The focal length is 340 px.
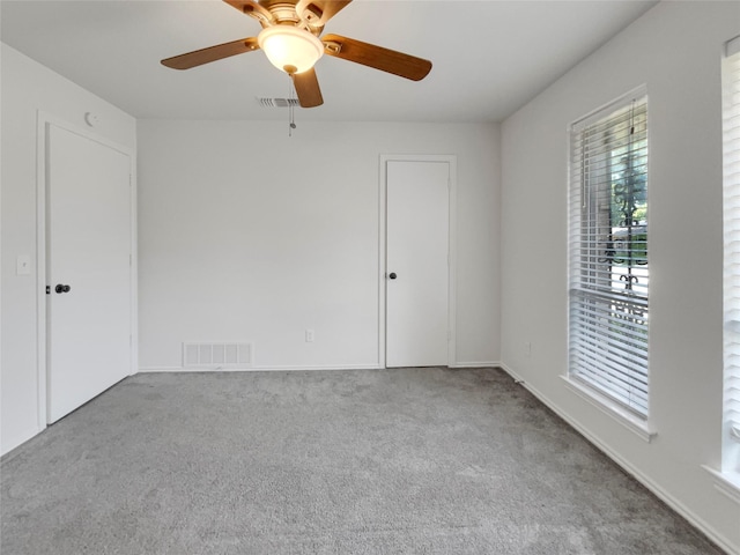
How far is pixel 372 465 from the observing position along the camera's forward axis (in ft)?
6.42

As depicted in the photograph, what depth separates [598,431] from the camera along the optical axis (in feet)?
6.98

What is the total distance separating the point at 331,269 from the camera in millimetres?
3455

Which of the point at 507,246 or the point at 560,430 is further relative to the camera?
the point at 507,246

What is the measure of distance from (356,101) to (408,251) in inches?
56.8

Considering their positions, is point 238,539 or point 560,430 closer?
point 238,539

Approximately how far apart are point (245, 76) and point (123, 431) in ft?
8.57

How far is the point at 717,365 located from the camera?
1461mm

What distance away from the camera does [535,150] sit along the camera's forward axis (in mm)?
2846

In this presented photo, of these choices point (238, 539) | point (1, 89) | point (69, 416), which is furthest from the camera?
point (69, 416)

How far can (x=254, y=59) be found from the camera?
2262 mm

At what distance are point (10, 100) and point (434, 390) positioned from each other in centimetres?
359

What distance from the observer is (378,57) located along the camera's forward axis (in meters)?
1.51

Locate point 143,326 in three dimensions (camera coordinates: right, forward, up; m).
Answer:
(-2.22, 3.36, -0.48)

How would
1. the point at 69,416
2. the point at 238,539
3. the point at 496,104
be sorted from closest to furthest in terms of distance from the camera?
1. the point at 238,539
2. the point at 69,416
3. the point at 496,104

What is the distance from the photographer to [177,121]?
3322mm

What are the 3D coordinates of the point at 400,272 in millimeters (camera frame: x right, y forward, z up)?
(310, 3469, 53)

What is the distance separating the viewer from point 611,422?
2027 mm

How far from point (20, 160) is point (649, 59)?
3715 millimetres

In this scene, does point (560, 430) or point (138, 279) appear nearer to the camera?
point (560, 430)

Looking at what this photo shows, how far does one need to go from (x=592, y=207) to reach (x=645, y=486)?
1.62m

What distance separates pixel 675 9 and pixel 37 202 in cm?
381

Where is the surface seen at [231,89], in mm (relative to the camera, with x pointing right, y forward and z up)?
(-1082, 2688, 1471)
